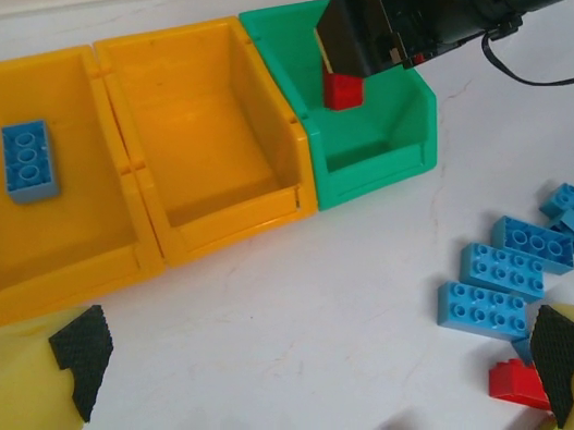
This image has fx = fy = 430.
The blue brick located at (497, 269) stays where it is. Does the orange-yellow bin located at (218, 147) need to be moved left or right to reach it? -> right
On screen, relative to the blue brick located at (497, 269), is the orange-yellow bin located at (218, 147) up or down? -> up
